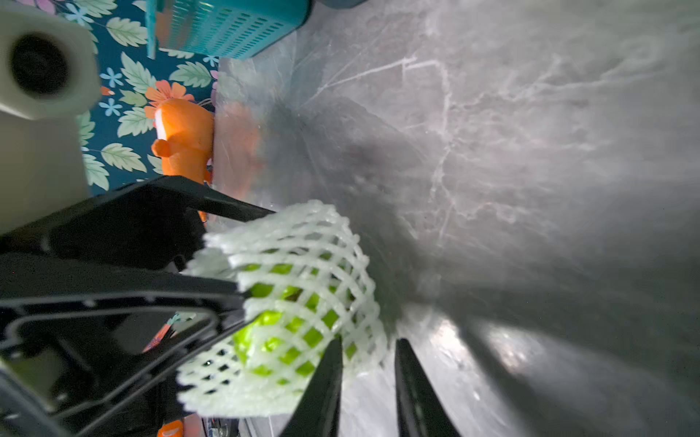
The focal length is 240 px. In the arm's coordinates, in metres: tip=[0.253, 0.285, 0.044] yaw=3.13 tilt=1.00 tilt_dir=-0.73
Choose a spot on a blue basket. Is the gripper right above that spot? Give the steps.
Blue basket: pixel (217, 28)
Where the gripper would land: (419, 332)
Offset right in the image ≈ -0.173 m
Offset up in the image ≈ 0.227 m
Image right, in the arm's axes = (cos(yaw), sin(yaw)) = (cos(3.13), sin(3.13)) = (-1.000, 0.012)
Image up, in the arm's axes = (-sin(yaw), cos(yaw)) = (-0.012, -1.000)
Move = offset right × image right + offset up × image up = -0.173 × (-1.000, 0.012) + 0.227 × (-0.012, -1.000) = (0.170, -0.229) m
Target = tip + move = (0.253, 0.285) + (0.170, -0.229) = (0.423, 0.056) m
Length of the move = √(0.170² + (-0.229)²) = 0.285 m
Lined up (within 0.02 m)? 0.285 ≥ 0.02, so no
